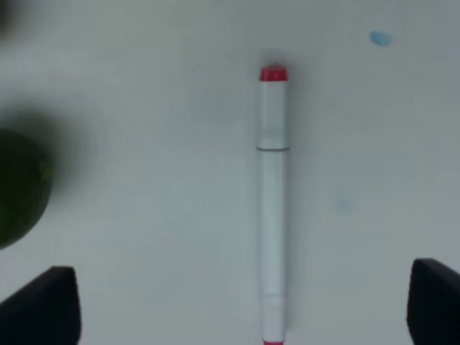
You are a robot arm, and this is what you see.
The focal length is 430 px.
How far must I push the gripper forward so the fingertips line up with the green lime at [18, 187], in millimeters? Number only.
=> 72
Quick check: fingertips to the marker at [273, 201], along the approach axis, how far, in millimeters? Number only.
=> 94
Is the green lime at [18, 187] left or right of the gripper, and by how much, in millimeters? Number only. Count right as positive.
=> -95
